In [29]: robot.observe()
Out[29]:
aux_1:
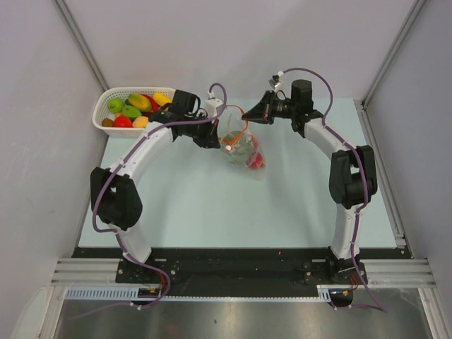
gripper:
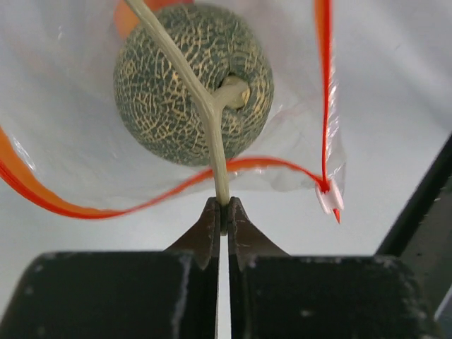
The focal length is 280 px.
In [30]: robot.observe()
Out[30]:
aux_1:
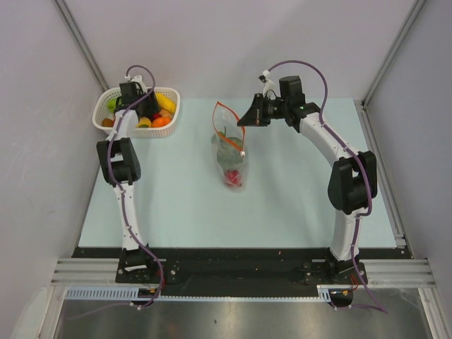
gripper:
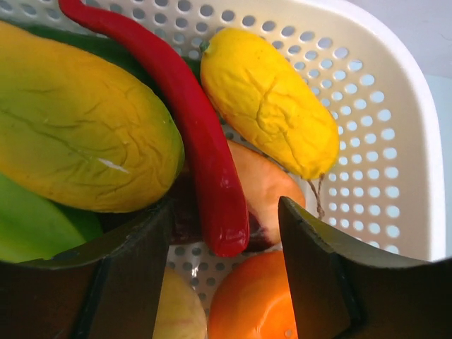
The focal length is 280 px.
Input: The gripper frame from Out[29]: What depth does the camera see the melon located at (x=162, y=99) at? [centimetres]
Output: around 17.0 centimeters
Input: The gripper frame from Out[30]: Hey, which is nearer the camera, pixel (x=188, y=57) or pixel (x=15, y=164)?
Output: pixel (x=15, y=164)
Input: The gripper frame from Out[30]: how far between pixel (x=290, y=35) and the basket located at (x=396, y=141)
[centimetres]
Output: around 8.7 centimeters
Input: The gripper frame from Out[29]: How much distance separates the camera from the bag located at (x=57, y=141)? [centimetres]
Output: around 28.1 centimeters
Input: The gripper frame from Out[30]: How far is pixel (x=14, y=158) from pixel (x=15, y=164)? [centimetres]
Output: around 0.3 centimeters
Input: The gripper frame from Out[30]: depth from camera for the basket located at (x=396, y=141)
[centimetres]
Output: around 16.0 centimeters
